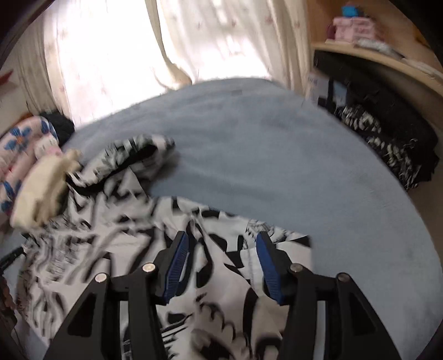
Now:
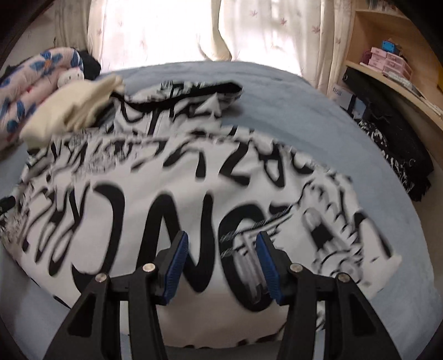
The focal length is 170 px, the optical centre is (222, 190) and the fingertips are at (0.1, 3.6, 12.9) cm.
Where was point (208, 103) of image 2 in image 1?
[126, 181]
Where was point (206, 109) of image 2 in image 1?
[125, 190]
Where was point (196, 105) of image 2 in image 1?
[120, 183]
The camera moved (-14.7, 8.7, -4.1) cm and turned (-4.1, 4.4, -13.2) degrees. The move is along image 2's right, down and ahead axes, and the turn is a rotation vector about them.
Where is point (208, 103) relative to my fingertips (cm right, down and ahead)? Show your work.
Same point in image 1: (126, 181)
Lens distortion: too large to triangulate
Depth ~ 28.3 cm
Right of the camera ~ -2.5 cm
Down from the camera ~ -16.1 cm
Offset = (right, down, depth) - fingertips = (-2.5, -16.1, 28.3) - (0.1, 3.6, 12.9) = (-2.6, -19.7, 15.4) cm
Between the fingers? no
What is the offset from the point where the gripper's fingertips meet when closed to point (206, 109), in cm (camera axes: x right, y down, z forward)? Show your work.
Same point in image 1: (125, 190)
Lens distortion: too large to triangulate
Depth ~ 28.2 cm
Right of the camera ~ -2.9 cm
Down from the camera ~ -14.6 cm
Offset = (right, down, depth) - fingertips = (-2.9, -14.6, 28.2) - (0.1, 3.6, 12.9) = (-3.0, -18.2, 15.3) cm
Between the fingers? no
